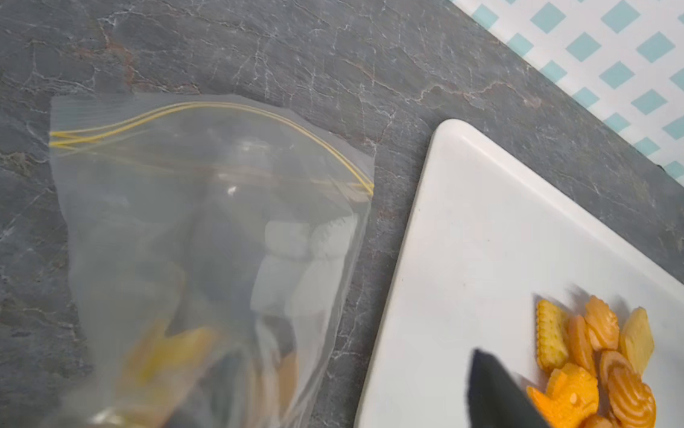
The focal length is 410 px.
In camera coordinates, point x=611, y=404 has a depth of 0.298 meters.
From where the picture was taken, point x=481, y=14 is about 0.490 meters away.
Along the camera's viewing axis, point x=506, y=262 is 0.327 meters out.
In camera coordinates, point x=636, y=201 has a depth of 0.468 meters.
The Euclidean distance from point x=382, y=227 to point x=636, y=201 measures 0.367 meters.
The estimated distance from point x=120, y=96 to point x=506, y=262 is 0.295 meters.
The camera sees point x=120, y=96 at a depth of 0.234 meters.
